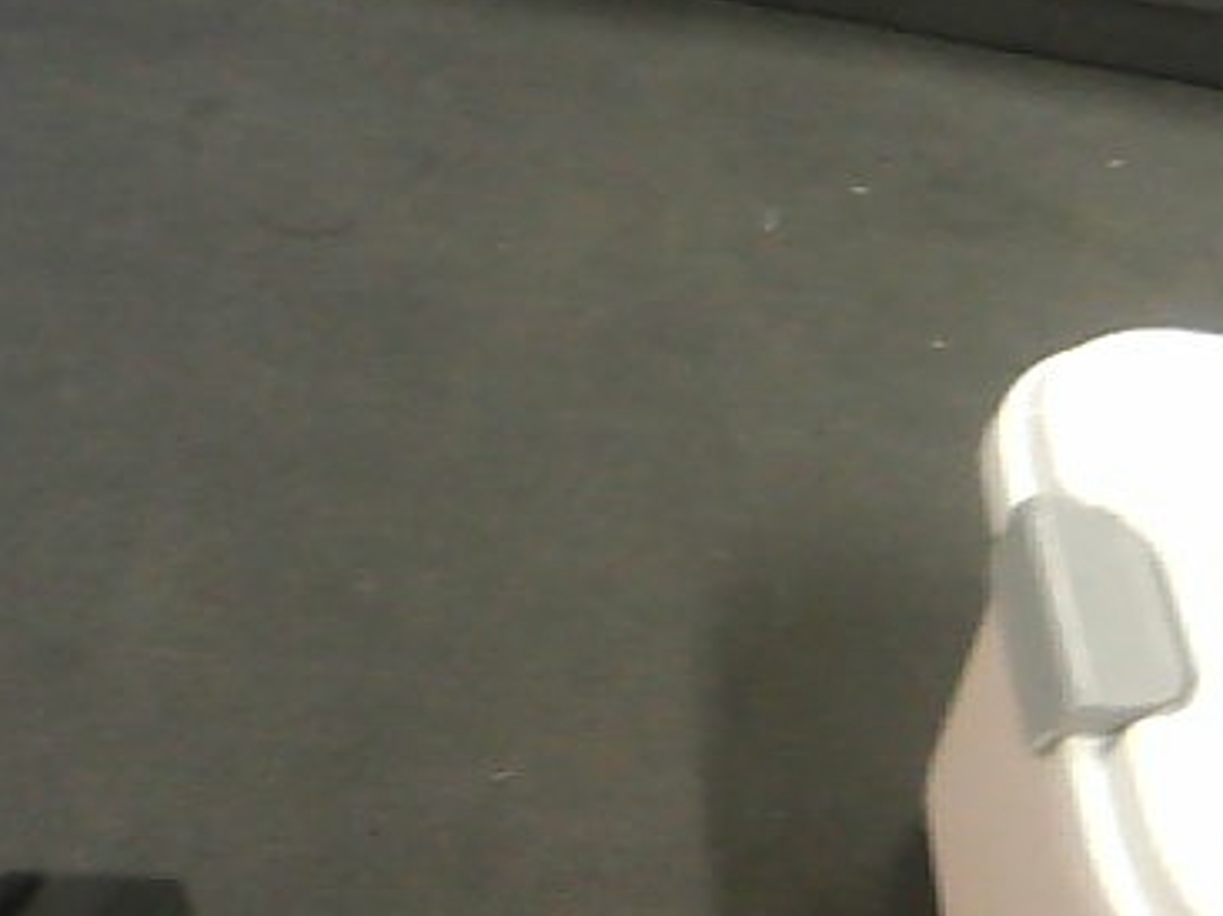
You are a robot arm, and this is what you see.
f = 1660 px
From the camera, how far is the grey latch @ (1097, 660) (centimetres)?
33.8 centimetres
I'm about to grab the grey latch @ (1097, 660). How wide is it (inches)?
1.4 inches
